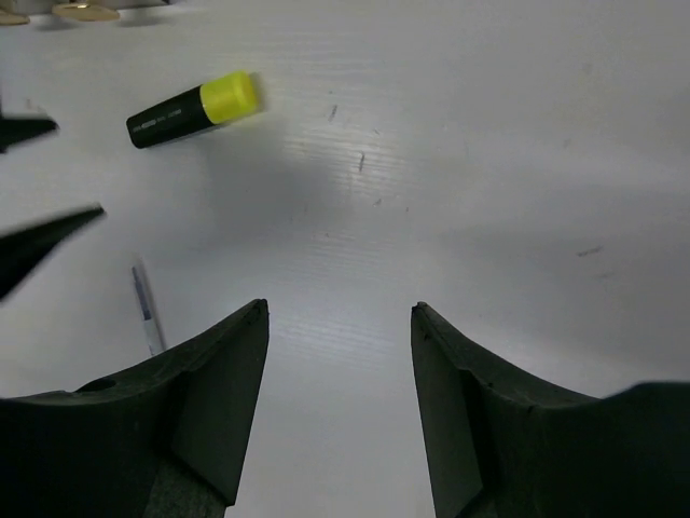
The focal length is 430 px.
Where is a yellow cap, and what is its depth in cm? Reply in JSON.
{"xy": [229, 97], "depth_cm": 27.7}
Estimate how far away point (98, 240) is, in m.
0.357
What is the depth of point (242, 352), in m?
0.116
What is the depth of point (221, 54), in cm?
28.9
